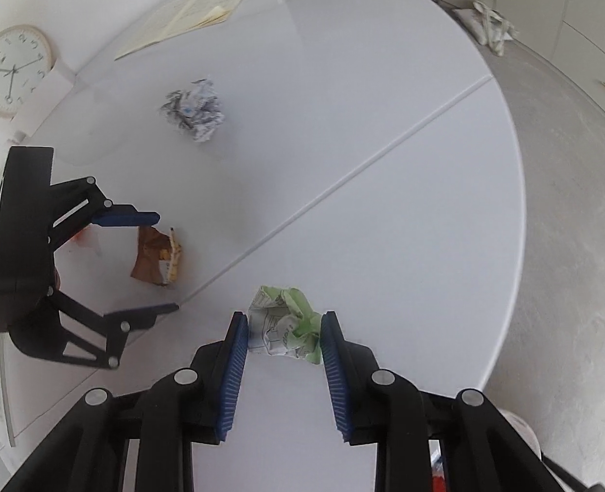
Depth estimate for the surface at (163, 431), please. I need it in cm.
5.3
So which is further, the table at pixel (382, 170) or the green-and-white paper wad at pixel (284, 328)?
table
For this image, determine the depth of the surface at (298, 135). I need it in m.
0.248
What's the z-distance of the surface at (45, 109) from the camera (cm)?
49.5
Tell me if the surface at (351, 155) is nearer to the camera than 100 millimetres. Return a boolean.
false
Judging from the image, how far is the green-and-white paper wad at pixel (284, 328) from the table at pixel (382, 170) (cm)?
14.9
